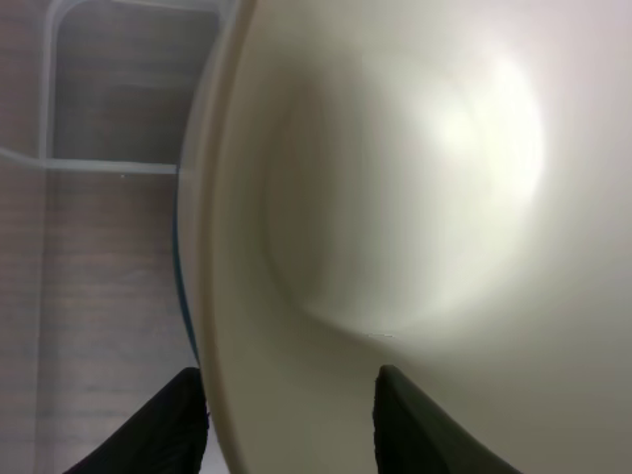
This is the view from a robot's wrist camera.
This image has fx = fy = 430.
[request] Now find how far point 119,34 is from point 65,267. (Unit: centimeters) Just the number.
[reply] 9.8
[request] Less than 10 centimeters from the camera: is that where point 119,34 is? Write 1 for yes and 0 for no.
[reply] 0
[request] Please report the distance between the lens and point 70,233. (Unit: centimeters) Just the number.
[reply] 16.1
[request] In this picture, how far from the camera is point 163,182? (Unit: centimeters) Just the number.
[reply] 17.2
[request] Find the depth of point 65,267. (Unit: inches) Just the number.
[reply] 6.3
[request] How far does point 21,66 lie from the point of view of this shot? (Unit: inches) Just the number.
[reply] 6.3
